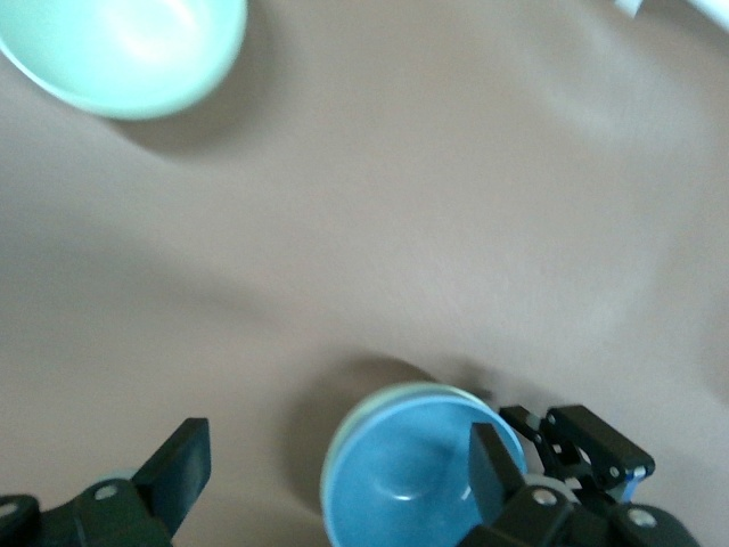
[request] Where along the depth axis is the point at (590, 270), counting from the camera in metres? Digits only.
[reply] 0.356
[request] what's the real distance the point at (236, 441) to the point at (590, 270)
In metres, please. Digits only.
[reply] 0.305
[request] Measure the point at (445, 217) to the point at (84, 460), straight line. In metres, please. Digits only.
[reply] 0.308
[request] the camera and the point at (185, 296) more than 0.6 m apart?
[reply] no
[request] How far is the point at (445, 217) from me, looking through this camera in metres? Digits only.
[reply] 0.330
